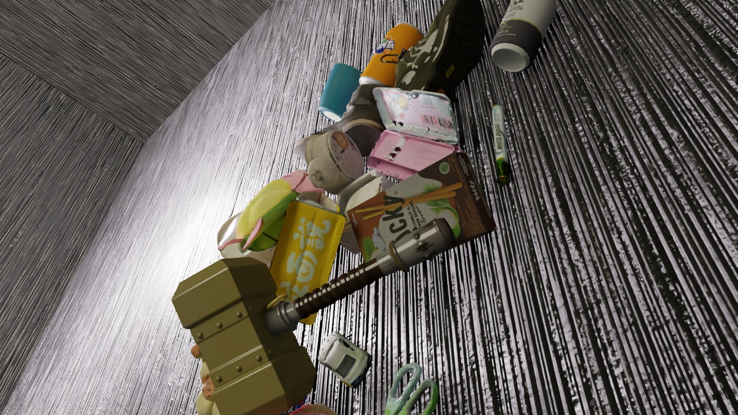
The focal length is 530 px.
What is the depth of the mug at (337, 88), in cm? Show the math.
Opposite edges: (350, 66), (325, 116)
Physical size across the line of sight ~ 12.2 cm
Apparent size = sqrt((350 - 325)**2 + (116 - 66)**2) = 56 px
Distance from the camera = focal length * physical size / apparent size = 530 * 12.2 / 56 = 115.5 cm
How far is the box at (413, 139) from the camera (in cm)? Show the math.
Opposite edges: (372, 149), (460, 149)
Physical size across the line of sight ~ 13.3 cm
Apparent size = 460 - 372 = 88 px
Distance from the camera = focal length * physical size / apparent size = 530 * 13.3 / 88 = 80.1 cm
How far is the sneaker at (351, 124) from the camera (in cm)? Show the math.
Opposite edges: (303, 159), (384, 85)
Physical size across the line of sight ~ 20.9 cm
Apparent size = sqrt((384 - 303)**2 + (159 - 85)**2) = 110 px
Distance from the camera = focal length * physical size / apparent size = 530 * 20.9 / 110 = 100.7 cm
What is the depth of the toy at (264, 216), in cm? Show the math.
Opposite edges: (307, 172), (238, 248)
Physical size across the line of sight ~ 17.0 cm
Apparent size = sqrt((307 - 238)**2 + (248 - 172)**2) = 103 px
Distance from the camera = focal length * physical size / apparent size = 530 * 17.0 / 103 = 87.5 cm
